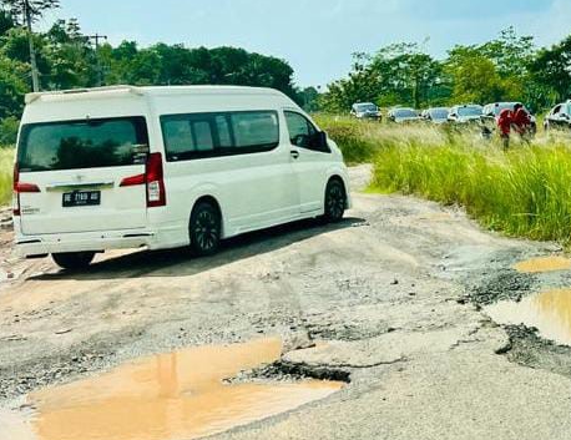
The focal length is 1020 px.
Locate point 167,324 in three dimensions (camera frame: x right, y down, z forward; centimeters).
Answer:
(-100, 89, 864)

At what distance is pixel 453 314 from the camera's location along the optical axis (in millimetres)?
8067

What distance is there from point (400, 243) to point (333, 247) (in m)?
0.85

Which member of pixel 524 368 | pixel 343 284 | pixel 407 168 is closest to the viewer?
pixel 524 368

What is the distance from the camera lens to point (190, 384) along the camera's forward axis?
689cm

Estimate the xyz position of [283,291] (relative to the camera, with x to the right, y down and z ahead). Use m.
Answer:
(-0.02, 0.69, 9.89)

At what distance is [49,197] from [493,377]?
7097 millimetres

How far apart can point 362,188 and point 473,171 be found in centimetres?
572

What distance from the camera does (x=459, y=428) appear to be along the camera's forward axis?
17.4 ft

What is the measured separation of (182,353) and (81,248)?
452 cm

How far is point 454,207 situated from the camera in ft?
53.6

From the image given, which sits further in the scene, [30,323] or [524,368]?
[30,323]

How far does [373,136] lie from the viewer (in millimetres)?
29111

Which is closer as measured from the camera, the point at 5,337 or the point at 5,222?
the point at 5,337

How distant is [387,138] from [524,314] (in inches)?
746

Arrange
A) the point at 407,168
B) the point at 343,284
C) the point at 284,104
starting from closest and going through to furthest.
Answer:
the point at 343,284, the point at 284,104, the point at 407,168

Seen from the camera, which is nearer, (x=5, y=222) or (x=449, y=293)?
(x=449, y=293)

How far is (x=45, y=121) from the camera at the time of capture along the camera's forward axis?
12.0 meters

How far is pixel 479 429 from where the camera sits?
5286 millimetres

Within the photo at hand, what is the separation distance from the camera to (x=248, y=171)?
530 inches

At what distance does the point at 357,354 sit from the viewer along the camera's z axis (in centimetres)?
707

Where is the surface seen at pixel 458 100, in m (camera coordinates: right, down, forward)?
(13.09, -9.07, 76.80)

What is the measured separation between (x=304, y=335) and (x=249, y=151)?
6080mm
